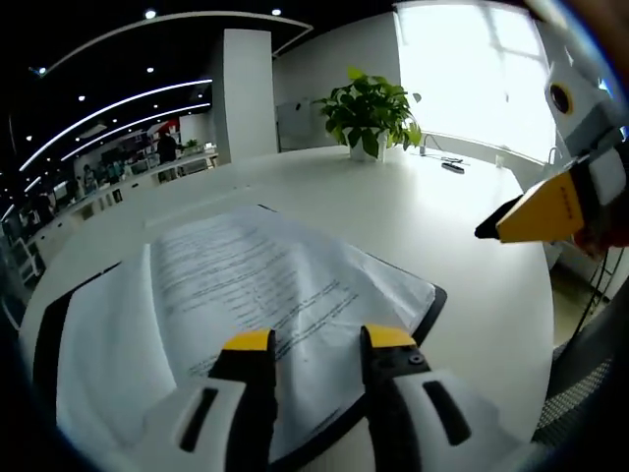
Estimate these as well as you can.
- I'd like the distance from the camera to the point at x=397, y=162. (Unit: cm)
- 71.4 centimeters
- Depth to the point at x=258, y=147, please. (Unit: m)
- 2.651 meters
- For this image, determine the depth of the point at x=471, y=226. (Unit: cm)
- 25.1 centimeters
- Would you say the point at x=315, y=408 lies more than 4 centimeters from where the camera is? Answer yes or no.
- Yes
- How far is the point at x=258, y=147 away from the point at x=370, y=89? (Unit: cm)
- 241.1 centimeters
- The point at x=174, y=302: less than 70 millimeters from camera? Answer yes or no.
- No
